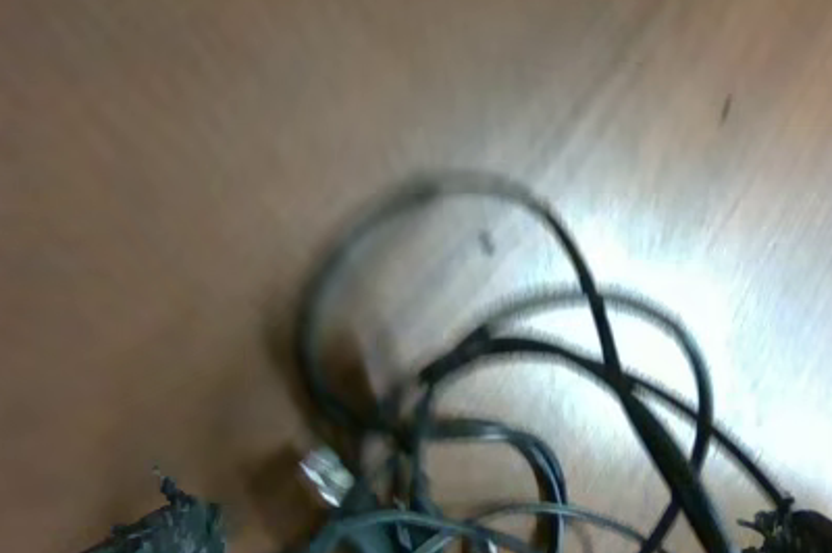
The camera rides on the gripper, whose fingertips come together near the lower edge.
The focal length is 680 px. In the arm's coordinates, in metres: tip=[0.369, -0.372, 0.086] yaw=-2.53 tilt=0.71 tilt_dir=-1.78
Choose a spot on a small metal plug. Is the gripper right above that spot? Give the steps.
Small metal plug: pixel (327, 472)
Where the gripper would land: (305, 427)
Error right in the picture ≈ 0.006 m
Error up in the picture ≈ -0.013 m
Picture right, in the arm's axes = (cos(yaw), sin(yaw)) = (cos(-2.53), sin(-2.53)) = (-0.819, -0.574)
Picture up, in the arm's axes = (-sin(yaw), cos(yaw)) = (0.574, -0.819)
Move = error right * picture right + error up * picture up = 0.006 * (-0.819, -0.574) + (-0.013) * (0.574, -0.819) = (-0.012, 0.007) m
New position = tip + move = (0.369, -0.372) + (-0.012, 0.007) = (0.357, -0.365) m
Distance to move = sqrt((-0.012)^2 + 0.007^2) = 0.014 m
Lined up (within 0.02 m)? 0.014 < 0.02, so yes
